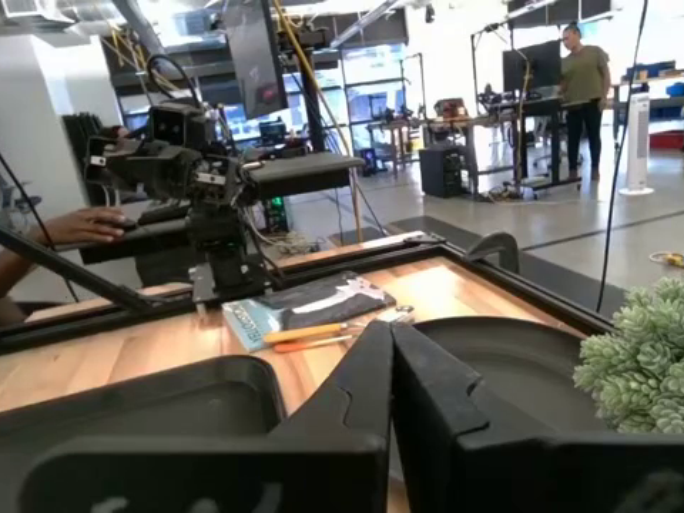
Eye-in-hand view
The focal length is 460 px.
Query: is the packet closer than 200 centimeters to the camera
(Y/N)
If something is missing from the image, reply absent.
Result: Y
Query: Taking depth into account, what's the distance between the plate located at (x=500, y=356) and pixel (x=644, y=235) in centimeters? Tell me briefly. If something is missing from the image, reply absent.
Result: Between the plate located at (x=500, y=356) and pixel (x=644, y=235), the distance is 349.6 centimeters.
